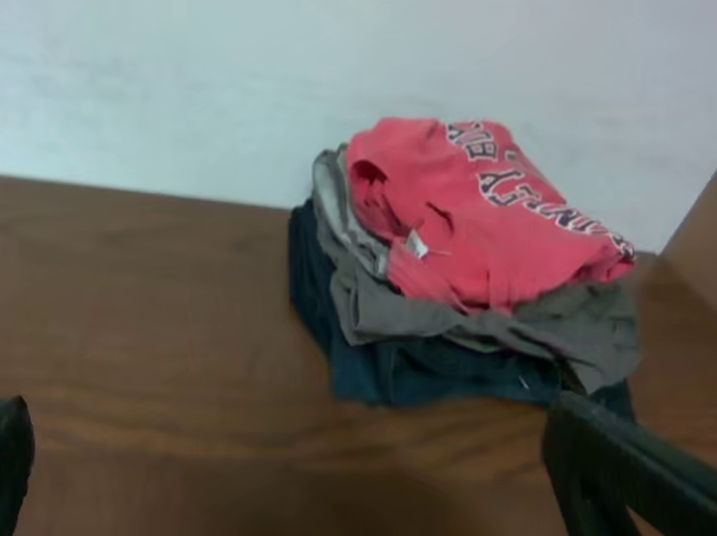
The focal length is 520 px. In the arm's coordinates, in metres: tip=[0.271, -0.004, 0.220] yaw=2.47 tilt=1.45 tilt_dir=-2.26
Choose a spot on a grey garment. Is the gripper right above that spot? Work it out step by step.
Grey garment: pixel (332, 203)
Where the gripper would land: below the picture
Offset right in the picture ≈ 0.061 m
Offset up in the picture ≈ 0.377 m
Picture right, in the arm's axes = (cos(yaw), sin(yaw)) = (cos(2.47), sin(2.47)) = (-0.783, 0.622)
Picture up, in the arm's axes = (-sin(yaw), cos(yaw)) = (-0.622, -0.783)
Move = offset right × picture right + offset up × picture up = 0.061 × (-0.783, 0.622) + 0.377 × (-0.622, -0.783) = (-0.282, -0.257) m
New position = tip + move = (0.271, -0.004) + (-0.282, -0.257) = (-0.011, -0.261) m
Length of the move = √((-0.282)² + (-0.257)²) = 0.382 m
Lined up (within 0.02 m)? 0.382 ≥ 0.02, so no
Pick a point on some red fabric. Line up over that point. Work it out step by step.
Red fabric: pixel (446, 184)
Where the gripper would land: below the picture
Offset right in the picture ≈ 0.146 m
Offset up in the picture ≈ 0.338 m
Picture right, in the arm's axes = (cos(yaw), sin(yaw)) = (cos(2.47), sin(2.47)) = (-0.783, 0.622)
Picture up, in the arm's axes = (-sin(yaw), cos(yaw)) = (-0.622, -0.783)
Move = offset right × picture right + offset up × picture up = 0.146 × (-0.783, 0.622) + 0.338 × (-0.622, -0.783) = (-0.325, -0.174) m
New position = tip + move = (0.271, -0.004) + (-0.325, -0.174) = (-0.054, -0.178) m
Length of the move = √((-0.325)² + (-0.174)²) = 0.369 m
Lined up before moving (within 0.02 m)? 0.369 ≥ 0.02, so no
